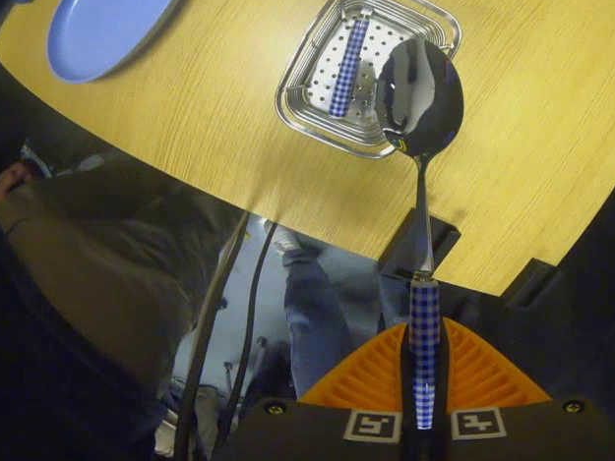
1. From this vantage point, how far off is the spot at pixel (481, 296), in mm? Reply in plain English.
The depth of the spot at pixel (481, 296) is 338 millimetres.
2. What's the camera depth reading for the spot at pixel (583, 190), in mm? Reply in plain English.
The distance between the lens and the spot at pixel (583, 190) is 245 millimetres.
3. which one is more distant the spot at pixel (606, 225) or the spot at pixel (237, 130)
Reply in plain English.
Of the pair the spot at pixel (606, 225) and the spot at pixel (237, 130), the one farther out is the spot at pixel (606, 225).
